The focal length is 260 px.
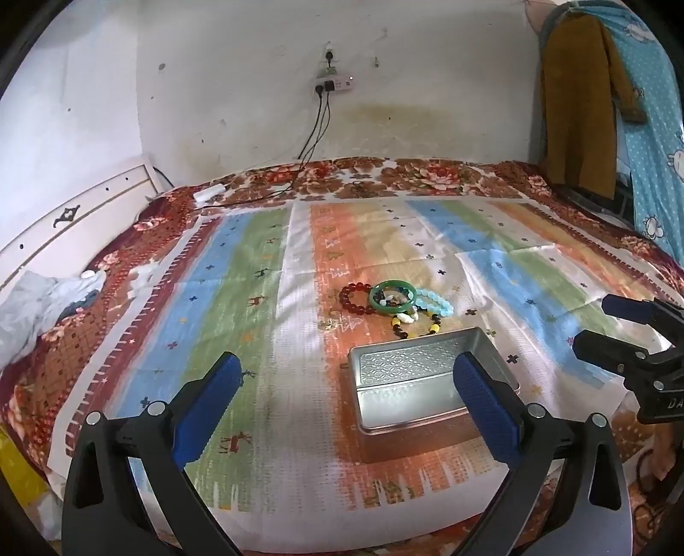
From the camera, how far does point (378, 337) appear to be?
0.347m

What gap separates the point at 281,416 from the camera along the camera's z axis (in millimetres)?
242

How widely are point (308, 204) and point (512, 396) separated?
0.832 meters

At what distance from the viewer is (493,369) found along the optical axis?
8.45 inches

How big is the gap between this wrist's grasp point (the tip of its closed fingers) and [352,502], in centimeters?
15.6

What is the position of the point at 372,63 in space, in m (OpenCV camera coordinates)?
(0.112, -0.962, 0.853)

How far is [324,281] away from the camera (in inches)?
18.37

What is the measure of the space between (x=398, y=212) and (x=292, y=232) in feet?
1.031

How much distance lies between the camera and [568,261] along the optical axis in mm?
489

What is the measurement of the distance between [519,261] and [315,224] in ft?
1.697

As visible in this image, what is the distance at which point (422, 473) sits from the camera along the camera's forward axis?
184 mm

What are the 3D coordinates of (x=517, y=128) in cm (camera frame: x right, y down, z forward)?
(92.7, -83.7, 102.4)

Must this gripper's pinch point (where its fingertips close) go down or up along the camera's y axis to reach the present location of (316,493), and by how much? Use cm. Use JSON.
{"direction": "down", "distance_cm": 14.8}

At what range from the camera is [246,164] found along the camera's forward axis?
1068mm

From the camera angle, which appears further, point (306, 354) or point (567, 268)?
point (567, 268)

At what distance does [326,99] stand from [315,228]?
0.702 m

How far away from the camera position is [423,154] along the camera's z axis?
1111mm

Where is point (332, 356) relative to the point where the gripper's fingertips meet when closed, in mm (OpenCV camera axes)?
(-17, 57, 188)

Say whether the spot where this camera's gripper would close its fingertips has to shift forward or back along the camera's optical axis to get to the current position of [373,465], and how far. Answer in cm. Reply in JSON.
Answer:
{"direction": "forward", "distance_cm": 6.7}

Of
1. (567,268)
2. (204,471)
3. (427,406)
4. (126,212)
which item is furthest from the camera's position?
(126,212)

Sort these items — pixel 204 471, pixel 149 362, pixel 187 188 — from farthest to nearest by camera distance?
pixel 187 188, pixel 149 362, pixel 204 471

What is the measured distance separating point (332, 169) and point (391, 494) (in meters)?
1.126

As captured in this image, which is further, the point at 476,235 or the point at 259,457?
the point at 476,235

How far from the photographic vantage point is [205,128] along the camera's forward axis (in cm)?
93.7

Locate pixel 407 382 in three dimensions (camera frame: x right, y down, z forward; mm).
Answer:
(68, 113, 275)

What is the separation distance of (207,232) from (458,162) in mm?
1119

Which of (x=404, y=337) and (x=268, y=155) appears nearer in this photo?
(x=404, y=337)
